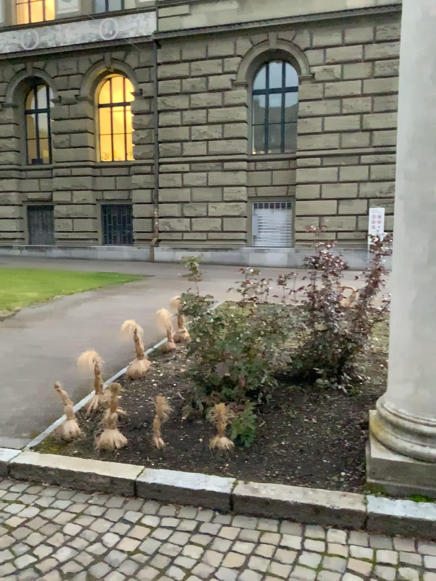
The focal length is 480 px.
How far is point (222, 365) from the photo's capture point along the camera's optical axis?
3389 mm

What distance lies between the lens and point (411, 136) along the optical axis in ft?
8.18

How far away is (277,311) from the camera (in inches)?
135

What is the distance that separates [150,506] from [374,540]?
1.16 m

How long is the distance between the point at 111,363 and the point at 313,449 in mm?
2622

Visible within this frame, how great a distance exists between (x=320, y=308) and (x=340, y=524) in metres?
1.80

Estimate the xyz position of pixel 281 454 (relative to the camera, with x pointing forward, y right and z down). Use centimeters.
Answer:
(294, 40, 104)

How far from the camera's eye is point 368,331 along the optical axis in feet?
12.9

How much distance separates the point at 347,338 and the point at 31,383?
2.82 meters

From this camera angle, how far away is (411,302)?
8.37 ft

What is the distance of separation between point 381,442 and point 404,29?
219cm

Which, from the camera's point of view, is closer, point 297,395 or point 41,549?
point 41,549

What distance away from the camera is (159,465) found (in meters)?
2.88

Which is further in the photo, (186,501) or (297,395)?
(297,395)

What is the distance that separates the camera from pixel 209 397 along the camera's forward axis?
355 centimetres

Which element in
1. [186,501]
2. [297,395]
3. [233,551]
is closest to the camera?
[233,551]

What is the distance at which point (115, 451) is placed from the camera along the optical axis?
306cm

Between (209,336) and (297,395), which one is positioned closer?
(209,336)

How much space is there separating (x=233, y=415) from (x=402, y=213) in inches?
67.5

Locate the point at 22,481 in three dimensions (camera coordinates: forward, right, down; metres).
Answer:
(2.88, -1.17, 1.18)

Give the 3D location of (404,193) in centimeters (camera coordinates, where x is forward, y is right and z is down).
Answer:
(255, 99, -48)

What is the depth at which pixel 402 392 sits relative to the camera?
2668mm

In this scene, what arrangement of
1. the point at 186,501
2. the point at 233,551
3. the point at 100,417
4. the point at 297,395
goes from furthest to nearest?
the point at 297,395, the point at 100,417, the point at 186,501, the point at 233,551
